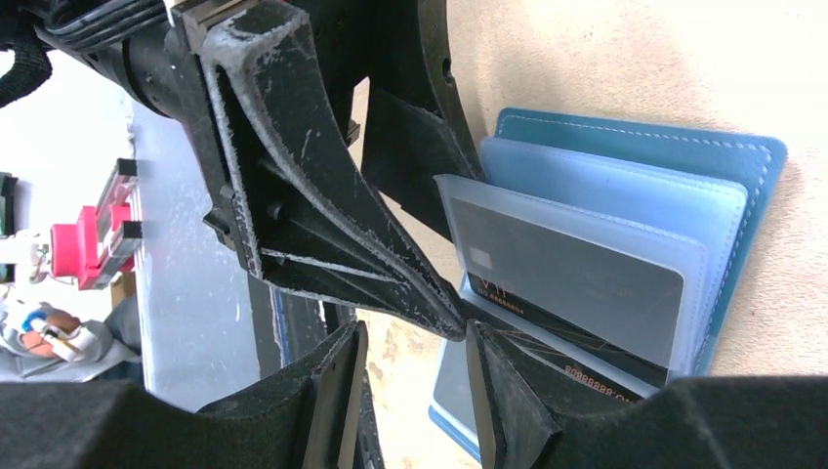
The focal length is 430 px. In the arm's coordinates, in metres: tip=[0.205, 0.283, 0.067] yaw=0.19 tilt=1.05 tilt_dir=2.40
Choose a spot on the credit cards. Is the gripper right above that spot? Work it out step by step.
Credit cards: at (575, 277)
Where the gripper would land: (513, 323)
Gap right in the picture ≈ 0.044 m
Gap up in the picture ≈ 0.022 m
Picture right, in the arm's axes = (cos(yaw), sin(yaw)) = (cos(0.19), sin(0.19)) = (0.982, 0.189)
Picture up, in the arm's axes = (-sin(yaw), cos(yaw)) = (-0.189, 0.982)
Move = gap right · picture right + gap up · picture up = 0.044 · (0.982, 0.189) + 0.022 · (-0.189, 0.982) = (0.039, 0.030) m
New position = tip + move = (0.205, 0.283) + (0.039, 0.030) = (0.244, 0.313) m
Distance to move = √(0.039² + 0.030²) = 0.049 m
Lined up (within 0.02 m)? 0.049 ≥ 0.02, so no
